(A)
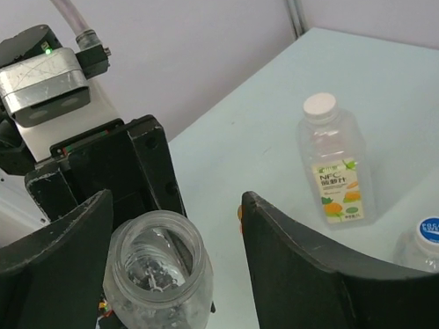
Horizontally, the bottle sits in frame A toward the right.
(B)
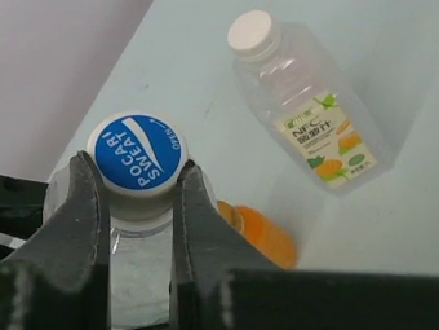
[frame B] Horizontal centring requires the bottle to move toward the left.
